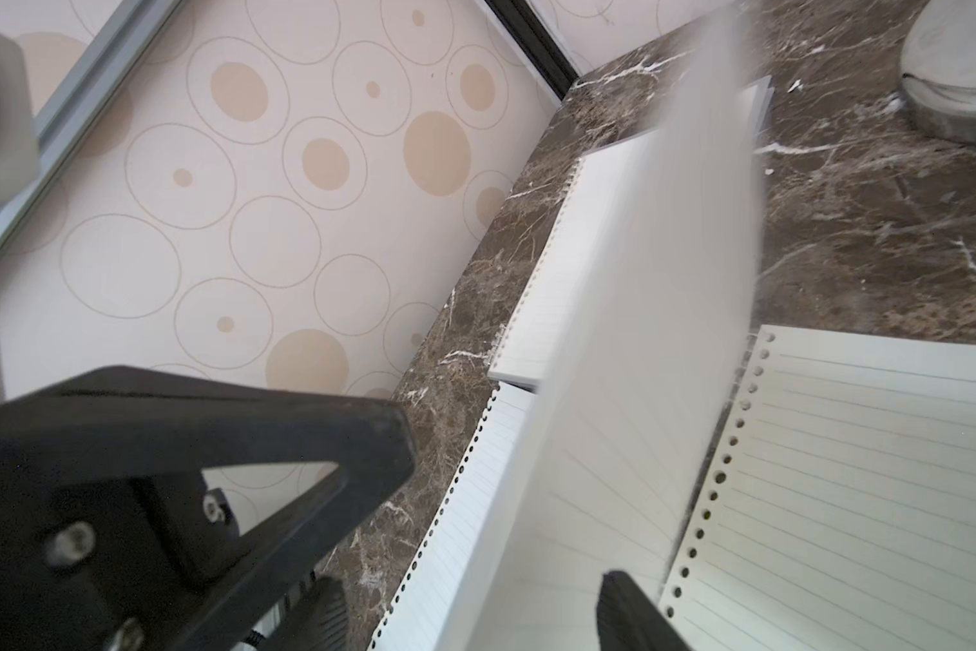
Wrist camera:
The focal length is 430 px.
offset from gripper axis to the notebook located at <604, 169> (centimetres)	13 right, then 4 up
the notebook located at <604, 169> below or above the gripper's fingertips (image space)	above
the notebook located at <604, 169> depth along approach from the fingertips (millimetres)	406
